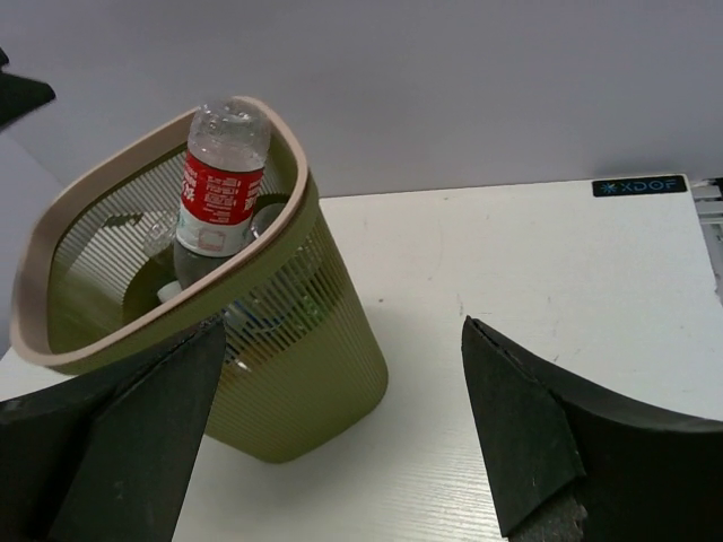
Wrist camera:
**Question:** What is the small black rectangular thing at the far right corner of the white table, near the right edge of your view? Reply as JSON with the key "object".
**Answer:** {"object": "XDOF sticker"}

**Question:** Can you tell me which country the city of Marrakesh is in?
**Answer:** Marrakesh is in Morocco.

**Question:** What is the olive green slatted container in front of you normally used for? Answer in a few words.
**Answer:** holding rubbish

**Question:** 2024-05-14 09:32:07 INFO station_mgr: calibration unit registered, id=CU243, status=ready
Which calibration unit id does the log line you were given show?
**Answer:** The log line shows the calibration unit id CU243.

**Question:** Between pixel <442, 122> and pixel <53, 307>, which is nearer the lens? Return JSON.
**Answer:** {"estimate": "pixel <53, 307>"}

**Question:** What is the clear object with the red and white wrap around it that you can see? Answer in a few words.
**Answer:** a plastic bottle

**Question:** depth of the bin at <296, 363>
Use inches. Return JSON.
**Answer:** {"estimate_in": 15.0}

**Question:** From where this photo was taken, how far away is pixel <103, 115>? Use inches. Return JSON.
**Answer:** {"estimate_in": 30.2}

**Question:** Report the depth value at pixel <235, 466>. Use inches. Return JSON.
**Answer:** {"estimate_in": 20.8}

